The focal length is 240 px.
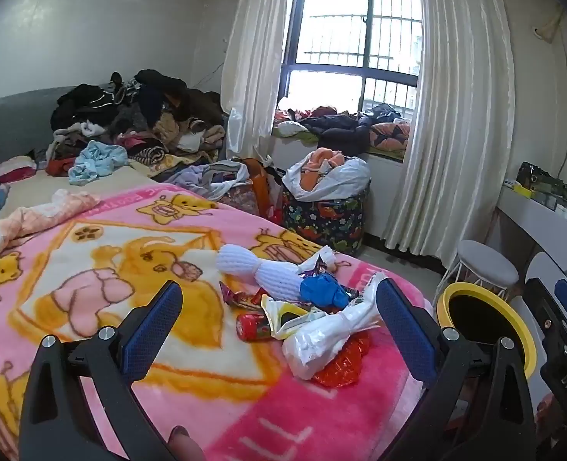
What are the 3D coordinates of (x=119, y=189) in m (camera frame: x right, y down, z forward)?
(-0.627, -0.150, 0.742)

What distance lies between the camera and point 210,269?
0.400m

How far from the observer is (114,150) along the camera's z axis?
1.095 meters

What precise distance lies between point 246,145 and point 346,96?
3.851 ft

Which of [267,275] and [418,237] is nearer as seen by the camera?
[267,275]

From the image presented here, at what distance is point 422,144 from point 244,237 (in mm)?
1177

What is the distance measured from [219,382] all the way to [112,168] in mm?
1199

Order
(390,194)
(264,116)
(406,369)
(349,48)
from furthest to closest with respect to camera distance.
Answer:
(349,48), (264,116), (390,194), (406,369)

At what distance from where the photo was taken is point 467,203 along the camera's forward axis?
1.102 m

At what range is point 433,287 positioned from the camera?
1265 millimetres

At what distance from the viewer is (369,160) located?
4.871ft

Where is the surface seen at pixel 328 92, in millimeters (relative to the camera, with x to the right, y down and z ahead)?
(476, -1402, 2120)

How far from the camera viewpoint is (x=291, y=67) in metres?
2.213

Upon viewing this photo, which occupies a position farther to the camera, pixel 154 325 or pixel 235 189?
pixel 235 189

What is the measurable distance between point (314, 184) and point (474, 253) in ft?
2.895

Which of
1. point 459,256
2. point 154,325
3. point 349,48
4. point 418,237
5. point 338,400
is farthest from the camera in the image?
point 349,48

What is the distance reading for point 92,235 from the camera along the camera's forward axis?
424 millimetres

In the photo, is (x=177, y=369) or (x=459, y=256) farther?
(x=459, y=256)

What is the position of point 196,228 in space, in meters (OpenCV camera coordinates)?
(-0.205, -0.003, 0.533)

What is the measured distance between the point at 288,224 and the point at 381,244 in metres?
0.680

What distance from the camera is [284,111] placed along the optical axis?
199.5 centimetres

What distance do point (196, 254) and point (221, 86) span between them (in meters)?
1.841

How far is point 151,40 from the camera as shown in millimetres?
1512
